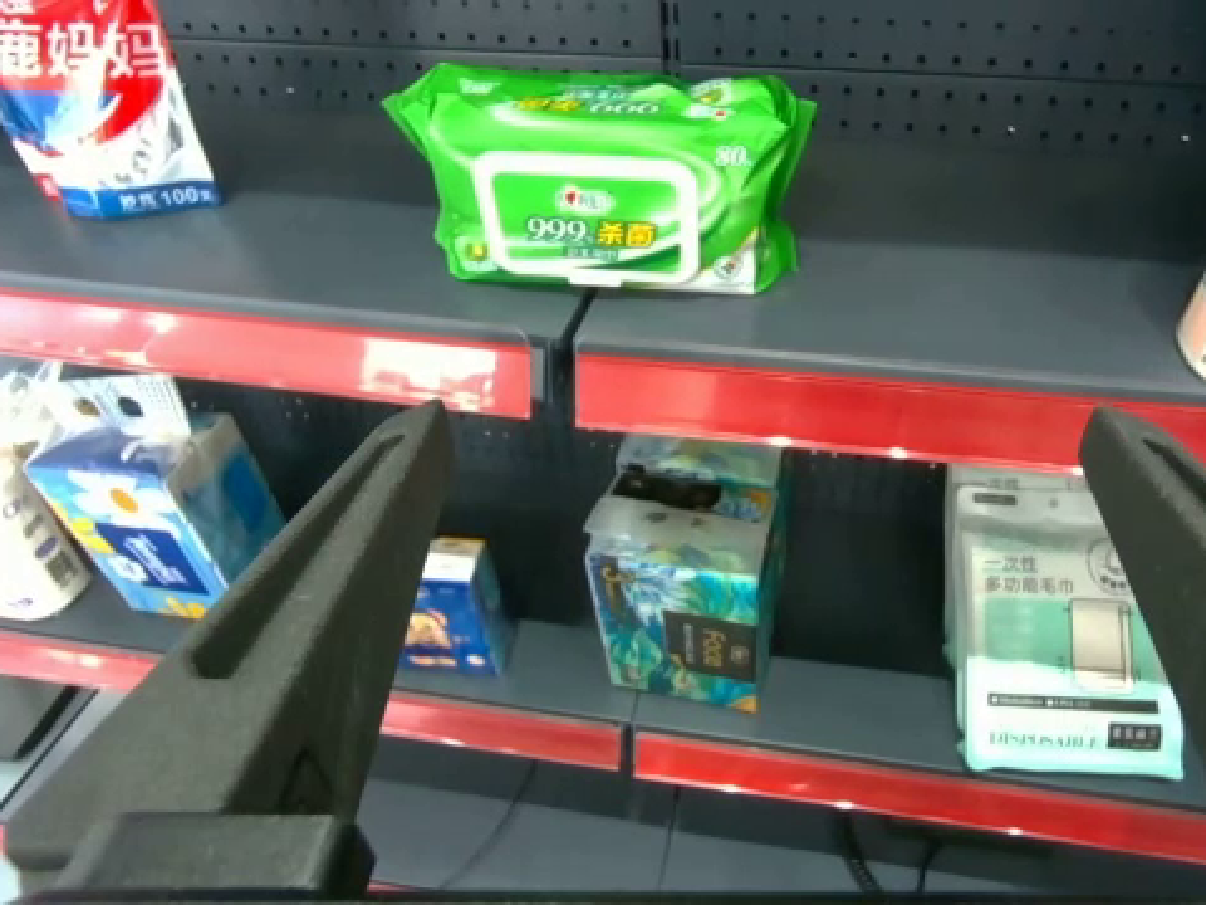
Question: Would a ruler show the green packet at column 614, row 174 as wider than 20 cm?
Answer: No.

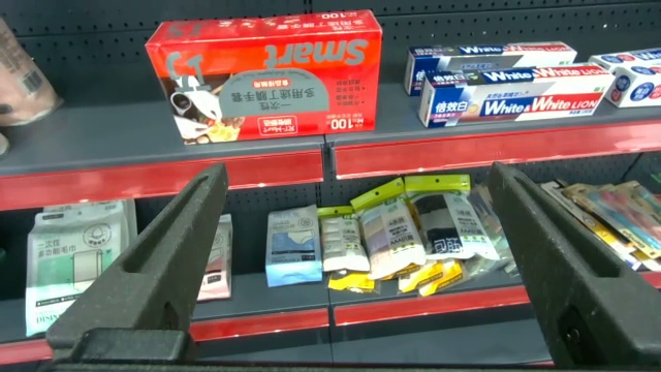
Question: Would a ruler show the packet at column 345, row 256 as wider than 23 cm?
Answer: No.

